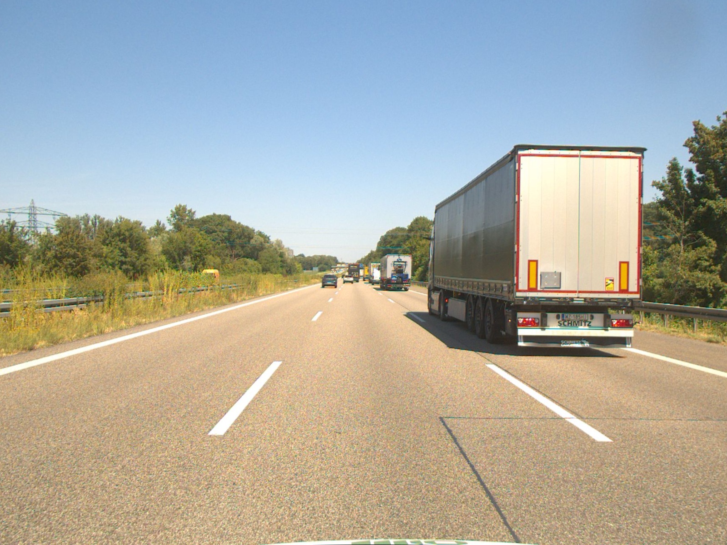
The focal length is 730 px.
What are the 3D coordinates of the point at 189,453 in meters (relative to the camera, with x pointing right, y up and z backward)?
(-1.51, -1.50, -6.39)

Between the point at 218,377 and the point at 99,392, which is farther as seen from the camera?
the point at 218,377

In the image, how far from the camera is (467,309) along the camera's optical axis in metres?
20.7

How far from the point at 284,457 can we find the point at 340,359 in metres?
7.61

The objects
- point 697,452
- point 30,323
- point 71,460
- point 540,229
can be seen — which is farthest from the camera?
point 30,323

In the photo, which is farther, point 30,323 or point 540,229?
point 30,323

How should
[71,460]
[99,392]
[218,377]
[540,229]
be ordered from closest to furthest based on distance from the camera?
[71,460] → [99,392] → [218,377] → [540,229]

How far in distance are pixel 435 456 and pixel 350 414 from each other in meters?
2.08

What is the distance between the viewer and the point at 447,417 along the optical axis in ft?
26.9

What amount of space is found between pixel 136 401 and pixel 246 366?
356cm

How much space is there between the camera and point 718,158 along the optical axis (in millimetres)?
31075

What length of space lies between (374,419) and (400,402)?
110 centimetres

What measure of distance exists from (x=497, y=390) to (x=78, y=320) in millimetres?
12984

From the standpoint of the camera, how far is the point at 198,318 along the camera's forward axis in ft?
84.4

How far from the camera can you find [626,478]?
571 centimetres

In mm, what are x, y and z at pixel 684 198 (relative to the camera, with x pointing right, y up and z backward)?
(14090, 3113, -32096)

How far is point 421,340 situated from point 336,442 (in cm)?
1126

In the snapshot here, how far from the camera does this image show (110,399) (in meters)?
9.10

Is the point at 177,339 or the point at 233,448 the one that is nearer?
the point at 233,448

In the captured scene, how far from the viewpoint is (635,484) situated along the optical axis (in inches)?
217

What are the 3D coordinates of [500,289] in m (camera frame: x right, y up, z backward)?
(2.95, -0.35, -15.75)

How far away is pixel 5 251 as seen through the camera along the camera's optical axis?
6308cm

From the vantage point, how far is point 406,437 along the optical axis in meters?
7.18
